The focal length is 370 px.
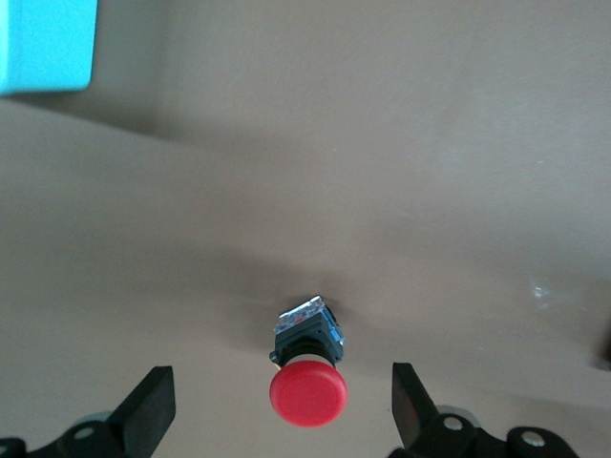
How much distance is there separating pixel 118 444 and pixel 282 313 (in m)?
0.155

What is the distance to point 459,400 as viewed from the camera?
0.908 feet

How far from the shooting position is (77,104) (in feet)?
0.707

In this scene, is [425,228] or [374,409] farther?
[374,409]

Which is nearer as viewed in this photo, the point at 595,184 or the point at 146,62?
the point at 146,62

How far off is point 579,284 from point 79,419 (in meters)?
0.377

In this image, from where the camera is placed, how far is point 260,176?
0.749ft

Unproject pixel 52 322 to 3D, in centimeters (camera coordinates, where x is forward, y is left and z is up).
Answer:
(25.7, 18.0, -6.3)

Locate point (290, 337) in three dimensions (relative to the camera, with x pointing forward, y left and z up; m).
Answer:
(0.222, 0.011, -0.063)

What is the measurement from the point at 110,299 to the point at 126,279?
0.020 m

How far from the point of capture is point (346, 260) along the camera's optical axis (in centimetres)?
24.4

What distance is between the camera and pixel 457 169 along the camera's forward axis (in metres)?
0.227

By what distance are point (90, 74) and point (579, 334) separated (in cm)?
35.9

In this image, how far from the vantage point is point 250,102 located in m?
0.216

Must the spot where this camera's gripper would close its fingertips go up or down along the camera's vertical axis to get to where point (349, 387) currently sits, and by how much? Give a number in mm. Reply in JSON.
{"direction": "down", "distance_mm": 53}

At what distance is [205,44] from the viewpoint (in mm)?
207

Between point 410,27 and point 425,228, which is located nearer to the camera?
point 410,27

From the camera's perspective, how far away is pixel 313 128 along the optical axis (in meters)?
0.220

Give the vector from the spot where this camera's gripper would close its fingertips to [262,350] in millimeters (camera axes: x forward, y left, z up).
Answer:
(100, 23, -22)

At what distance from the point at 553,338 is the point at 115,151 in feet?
1.050

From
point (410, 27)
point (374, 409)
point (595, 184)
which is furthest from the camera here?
point (374, 409)

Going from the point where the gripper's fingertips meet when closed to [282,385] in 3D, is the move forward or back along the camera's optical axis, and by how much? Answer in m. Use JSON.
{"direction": "forward", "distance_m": 0.020}

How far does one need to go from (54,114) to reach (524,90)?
0.277 m

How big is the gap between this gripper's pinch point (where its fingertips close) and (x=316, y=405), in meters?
0.037

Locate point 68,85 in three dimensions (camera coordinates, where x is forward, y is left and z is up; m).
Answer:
(0.189, 0.124, 0.076)

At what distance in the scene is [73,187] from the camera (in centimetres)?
23.0

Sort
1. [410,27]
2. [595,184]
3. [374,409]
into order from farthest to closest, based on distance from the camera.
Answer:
[374,409] → [595,184] → [410,27]
